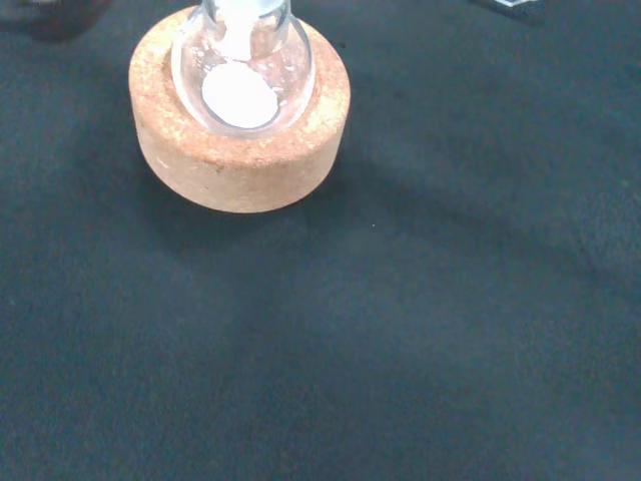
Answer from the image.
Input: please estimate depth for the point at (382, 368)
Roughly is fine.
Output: Around 8 in.
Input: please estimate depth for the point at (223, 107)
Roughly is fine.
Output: Around 8 in.
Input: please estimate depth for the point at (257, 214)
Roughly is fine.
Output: Around 9 in.
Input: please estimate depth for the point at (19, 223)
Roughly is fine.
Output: Around 8 in.
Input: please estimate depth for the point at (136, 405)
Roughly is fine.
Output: Around 7 in.
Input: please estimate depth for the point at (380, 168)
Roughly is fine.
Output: Around 10 in.
